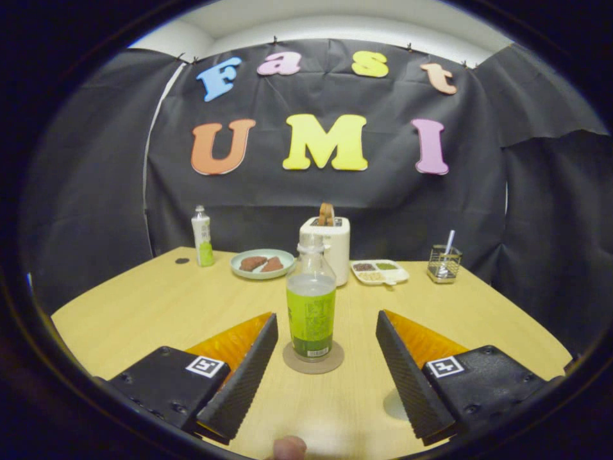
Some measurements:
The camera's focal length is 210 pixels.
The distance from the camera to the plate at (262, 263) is 65.9 centimeters.
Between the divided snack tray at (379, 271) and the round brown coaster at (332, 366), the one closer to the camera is the round brown coaster.
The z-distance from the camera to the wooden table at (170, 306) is 35.5 centimeters.
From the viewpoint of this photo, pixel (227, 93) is 74.0 centimeters away.
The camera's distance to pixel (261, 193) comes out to 81.7 centimeters.
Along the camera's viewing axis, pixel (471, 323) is 27.3 centimeters out.
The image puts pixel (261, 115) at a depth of 76.6 centimeters.
